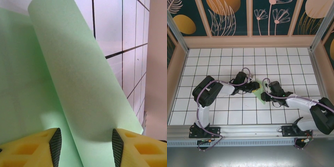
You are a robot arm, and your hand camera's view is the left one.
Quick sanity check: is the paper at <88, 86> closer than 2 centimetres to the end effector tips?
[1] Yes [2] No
[2] No
